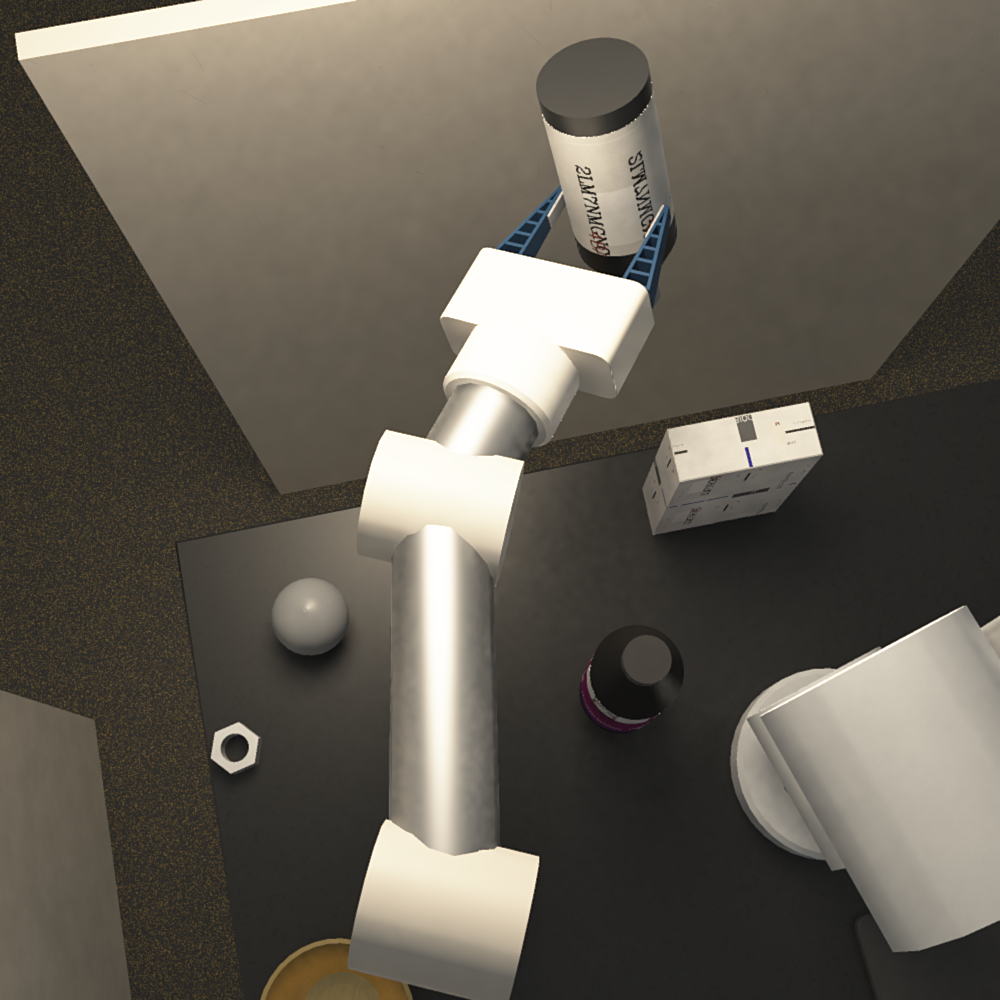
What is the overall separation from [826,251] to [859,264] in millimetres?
80

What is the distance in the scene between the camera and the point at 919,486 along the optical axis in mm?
1060

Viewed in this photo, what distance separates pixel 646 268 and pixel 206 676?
451 mm

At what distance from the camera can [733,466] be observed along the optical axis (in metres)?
0.899

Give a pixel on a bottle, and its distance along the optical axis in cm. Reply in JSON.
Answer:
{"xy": [631, 678], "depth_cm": 84.0}

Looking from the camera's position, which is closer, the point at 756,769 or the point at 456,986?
the point at 456,986

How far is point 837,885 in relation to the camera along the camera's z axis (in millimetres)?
986

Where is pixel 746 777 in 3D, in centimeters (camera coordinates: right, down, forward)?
(17.5, 19.8, 97.0)

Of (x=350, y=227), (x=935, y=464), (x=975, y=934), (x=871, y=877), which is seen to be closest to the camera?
(x=871, y=877)

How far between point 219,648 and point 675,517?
1.165ft

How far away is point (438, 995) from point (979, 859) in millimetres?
531

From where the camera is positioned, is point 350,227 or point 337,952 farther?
point 350,227

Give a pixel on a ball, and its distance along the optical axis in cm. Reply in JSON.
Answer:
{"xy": [310, 616], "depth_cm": 97.6}

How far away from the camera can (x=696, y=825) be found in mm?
996

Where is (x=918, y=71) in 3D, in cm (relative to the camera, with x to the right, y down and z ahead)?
(35.6, -36.4, 115.8)

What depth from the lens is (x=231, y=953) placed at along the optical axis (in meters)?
1.839

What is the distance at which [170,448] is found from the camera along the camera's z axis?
6.605ft

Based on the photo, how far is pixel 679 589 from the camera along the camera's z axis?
1039 millimetres

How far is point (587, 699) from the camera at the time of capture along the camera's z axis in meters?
0.962
